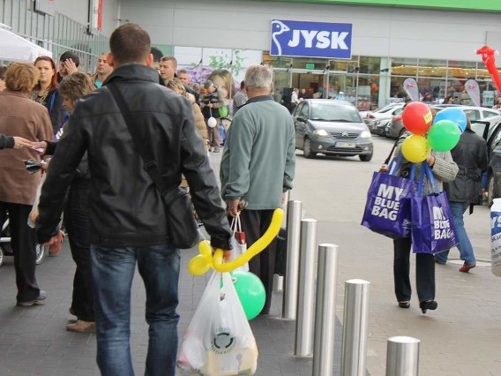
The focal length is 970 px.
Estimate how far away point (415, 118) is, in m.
7.977
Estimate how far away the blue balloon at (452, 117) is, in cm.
871.1
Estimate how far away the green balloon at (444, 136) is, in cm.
782.4
